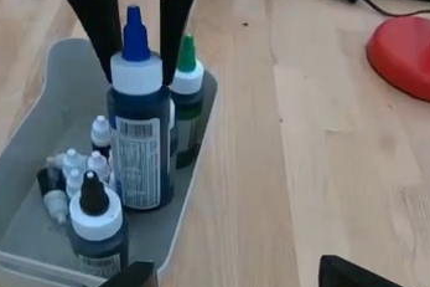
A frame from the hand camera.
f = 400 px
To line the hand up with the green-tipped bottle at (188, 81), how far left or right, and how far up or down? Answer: I'd say 2.0 cm left and 3.7 cm up.
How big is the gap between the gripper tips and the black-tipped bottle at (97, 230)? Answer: Around 11.6 cm, I'd say.
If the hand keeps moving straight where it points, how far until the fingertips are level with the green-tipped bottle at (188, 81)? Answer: 19.7 cm more.
